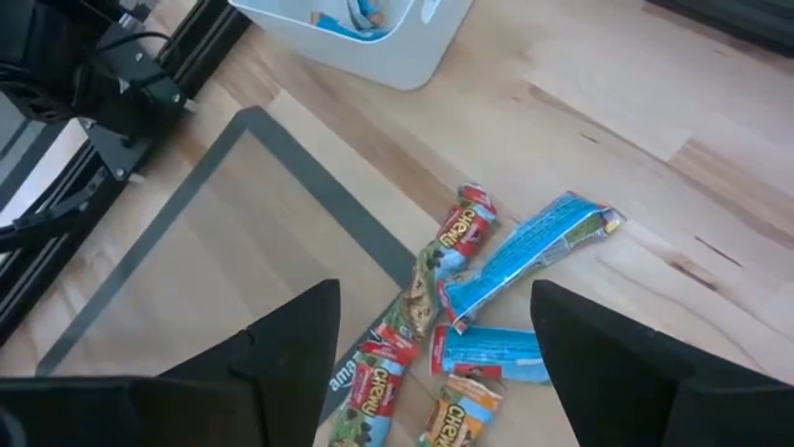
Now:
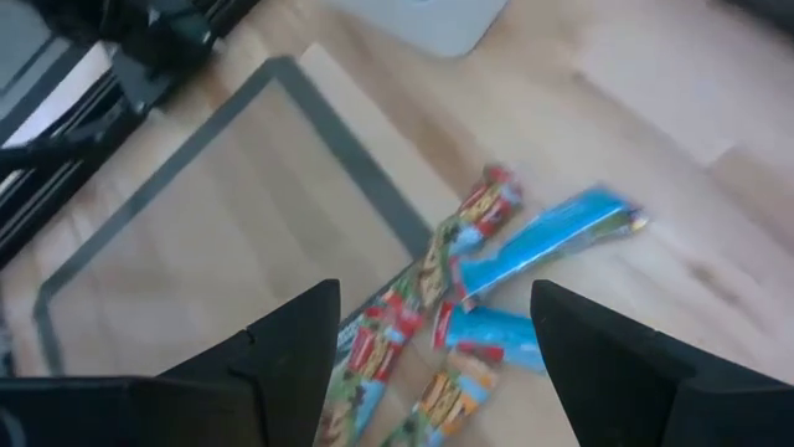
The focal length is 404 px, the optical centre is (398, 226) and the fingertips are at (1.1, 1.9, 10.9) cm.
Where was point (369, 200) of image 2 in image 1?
[351, 237]
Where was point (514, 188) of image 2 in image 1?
[488, 206]
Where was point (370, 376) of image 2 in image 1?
[373, 412]
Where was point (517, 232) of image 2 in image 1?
[498, 249]
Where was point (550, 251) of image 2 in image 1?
[532, 262]
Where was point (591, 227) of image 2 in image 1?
[568, 233]
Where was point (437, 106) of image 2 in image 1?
[405, 136]
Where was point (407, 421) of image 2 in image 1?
out of view
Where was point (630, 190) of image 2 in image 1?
[599, 193]
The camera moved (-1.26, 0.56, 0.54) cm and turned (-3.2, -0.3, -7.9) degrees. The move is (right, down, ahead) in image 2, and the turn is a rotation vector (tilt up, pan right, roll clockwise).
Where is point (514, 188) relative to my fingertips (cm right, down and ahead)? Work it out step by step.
Same point in image 1: (488, 206)
Lens distortion: small
Corrected for the turn = (488, 206) rotated by (3.2, 0.3, 7.9) degrees = (494, 196)
Parallax in x = 494 − 514 = -20 px
Pixels from centre = 494 − 398 = 96 px
Depth = (focal length × move right − pixels from centre × move ahead) ÷ parallax = (404 × (-1.26) − 96 × 0.54) ÷ (-20) = (-509.04 − 51.84) ÷ (-20) = -560.88 ÷ (-20) = 28.0 cm
Right of the camera = (x − centre x) × depth ÷ focal length = (514 − 398) × 28.0 ÷ 404 = 8.0 cm
Down from the camera = (y − centre y) × depth ÷ focal length = (188 − 226) × 28.0 ÷ 404 = -2.6 cm
Offset = (right, down, depth) − fingertips = (8.0, -2.6, 28.0) − (1.1, 1.9, 10.9) = (6.9, -4.5, 17.1) cm
Would the fingertips close on that exact spot? no
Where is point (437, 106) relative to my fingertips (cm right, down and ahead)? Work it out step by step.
Same point in image 1: (405, 136)
Lens distortion: small
Corrected for the turn = (405, 136) rotated by (3.2, 0.3, 7.9) degrees = (421, 114)
Parallax in x = 421 − 437 = -16 px
Pixels from centre = 421 − 398 = 23 px
Depth = (focal length × move right − pixels from centre × move ahead) ÷ parallax = (404 × (-1.26) − 23 × 0.54) ÷ (-16) = (-509.04 − 12.42) ÷ (-16) = -521.46 ÷ (-16) = 32.6 cm
Right of the camera = (x − centre x) × depth ÷ focal length = (437 − 398) × 32.6 ÷ 404 = 3.1 cm
Down from the camera = (y − centre y) × depth ÷ focal length = (106 − 226) × 32.6 ÷ 404 = -9.7 cm
Offset = (right, down, depth) − fingertips = (3.1, -9.7, 32.6) − (1.1, 1.9, 10.9) = (2.0, -11.6, 21.7) cm
Would the fingertips close on that exact spot? no
